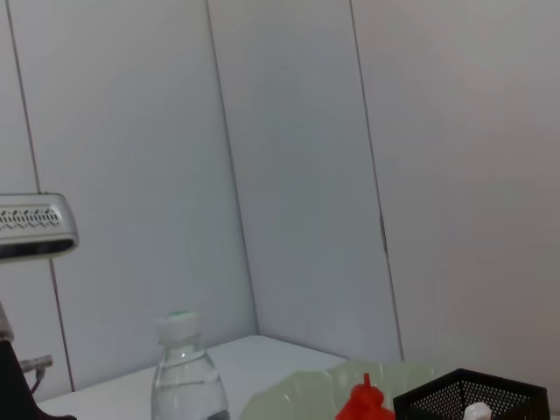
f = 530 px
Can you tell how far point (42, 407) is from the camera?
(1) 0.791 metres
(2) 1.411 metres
(1) 0.791 metres
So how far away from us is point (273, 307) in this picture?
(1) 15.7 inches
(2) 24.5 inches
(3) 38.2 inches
(3) 38.2 inches
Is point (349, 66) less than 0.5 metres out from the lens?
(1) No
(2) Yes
(1) No
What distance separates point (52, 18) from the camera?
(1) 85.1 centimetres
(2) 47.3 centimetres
(1) 85.1 centimetres
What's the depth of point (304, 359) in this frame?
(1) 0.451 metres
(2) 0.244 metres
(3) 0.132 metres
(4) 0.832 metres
(4) 0.832 metres
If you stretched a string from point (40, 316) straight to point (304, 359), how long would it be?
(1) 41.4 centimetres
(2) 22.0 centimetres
(1) 41.4 centimetres
